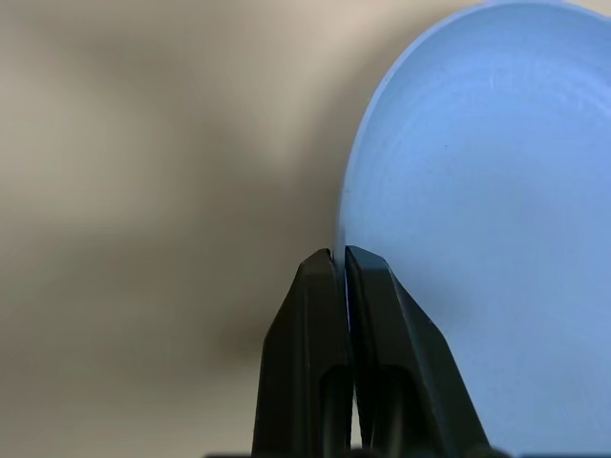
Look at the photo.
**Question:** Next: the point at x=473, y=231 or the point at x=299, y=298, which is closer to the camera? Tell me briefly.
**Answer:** Closer: the point at x=299, y=298

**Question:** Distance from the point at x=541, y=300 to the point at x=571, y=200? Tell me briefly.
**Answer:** 41 millimetres or so.

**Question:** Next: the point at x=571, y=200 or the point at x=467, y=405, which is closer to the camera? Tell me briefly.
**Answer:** Closer: the point at x=467, y=405

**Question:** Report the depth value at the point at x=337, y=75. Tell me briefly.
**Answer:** Close to 131 millimetres.

